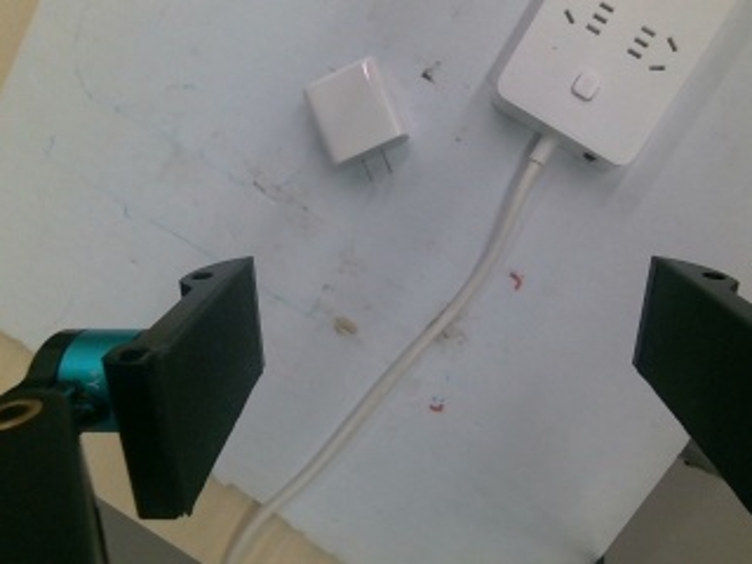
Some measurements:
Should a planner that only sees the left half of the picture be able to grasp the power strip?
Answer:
no
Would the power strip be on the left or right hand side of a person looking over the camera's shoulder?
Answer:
right
